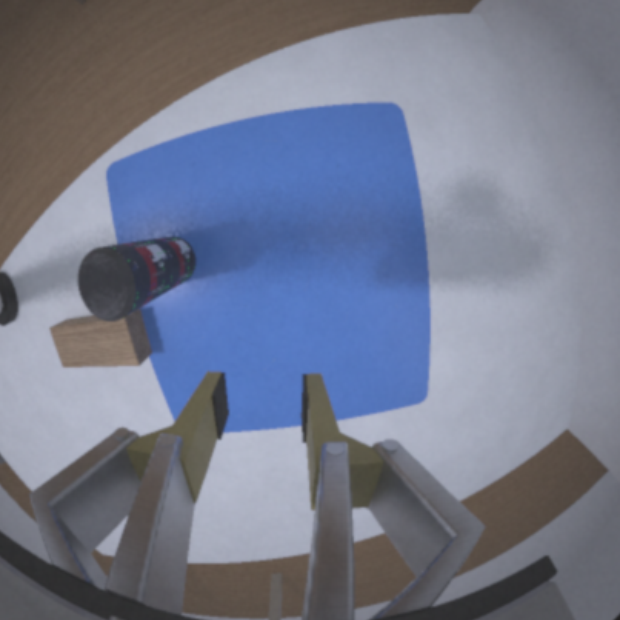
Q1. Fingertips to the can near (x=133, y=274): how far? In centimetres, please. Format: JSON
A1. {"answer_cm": 11.8}

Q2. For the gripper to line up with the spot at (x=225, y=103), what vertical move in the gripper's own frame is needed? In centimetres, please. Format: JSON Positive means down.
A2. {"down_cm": -20.9}

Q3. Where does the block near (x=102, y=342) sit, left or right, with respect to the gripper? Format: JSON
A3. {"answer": "left"}

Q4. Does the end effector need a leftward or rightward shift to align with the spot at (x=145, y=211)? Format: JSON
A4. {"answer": "left"}

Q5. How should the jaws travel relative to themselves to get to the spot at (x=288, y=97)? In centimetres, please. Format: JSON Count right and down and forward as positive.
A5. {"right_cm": 1.0, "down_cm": -21.3, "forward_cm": 19.0}

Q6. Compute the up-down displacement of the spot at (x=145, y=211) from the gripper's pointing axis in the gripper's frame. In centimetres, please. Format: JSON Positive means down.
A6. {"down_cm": -9.4}

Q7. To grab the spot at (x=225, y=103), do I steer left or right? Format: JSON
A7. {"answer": "left"}

